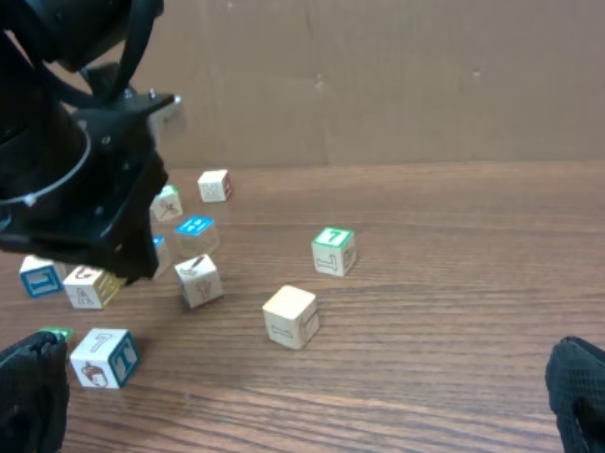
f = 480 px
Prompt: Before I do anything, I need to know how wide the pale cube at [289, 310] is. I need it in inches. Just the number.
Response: 1.8

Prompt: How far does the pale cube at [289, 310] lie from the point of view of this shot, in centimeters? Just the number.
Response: 34.5

